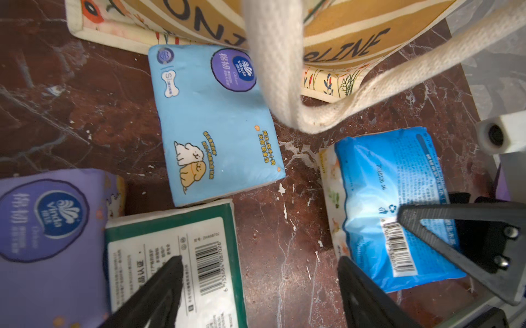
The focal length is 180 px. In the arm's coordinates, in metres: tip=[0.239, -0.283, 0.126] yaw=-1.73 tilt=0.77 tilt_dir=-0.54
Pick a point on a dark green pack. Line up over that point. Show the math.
Dark green pack: at (206, 237)
Going straight down, the gripper lands at: (236, 246)
Offset right in the picture: about -0.025 m
Offset up in the picture: about 0.008 m
Picture right, in the arm's axes = (cos(yaw), sin(yaw)) = (cos(-1.73), sin(-1.73)) = (-0.159, -0.987)
Picture up, in the arm's axes = (-sin(yaw), cos(yaw)) = (0.987, -0.159)
Move = offset right * picture right + offset up * picture up = -0.025 * (-0.159, -0.987) + 0.008 * (0.987, -0.159) = (0.012, 0.023) m
Goal = tip + move = (0.239, -0.283) + (0.012, 0.023) = (0.251, -0.260) m
Length of the move = sqrt(0.012^2 + 0.023^2) = 0.026 m
Lined up already (within 0.02 m)? 0.026 >= 0.02, so no
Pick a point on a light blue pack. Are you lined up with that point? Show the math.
Light blue pack: at (216, 122)
Going straight down, the gripper lands at: (236, 246)
Offset right in the picture: about -0.022 m
Offset up in the picture: about 0.096 m
Picture right, in the arm's axes = (cos(yaw), sin(yaw)) = (cos(-1.73), sin(-1.73)) = (-0.159, -0.987)
Picture up, in the arm's axes = (-sin(yaw), cos(yaw)) = (0.987, -0.159)
Move = offset right * picture right + offset up * picture up = -0.022 * (-0.159, -0.987) + 0.096 * (0.987, -0.159) = (0.098, 0.006) m
Goal = tip + move = (0.239, -0.283) + (0.098, 0.006) = (0.337, -0.277) m
Length of the move = sqrt(0.098^2 + 0.006^2) = 0.098 m
Lined up (within 0.02 m)? 0.098 >= 0.02, so no
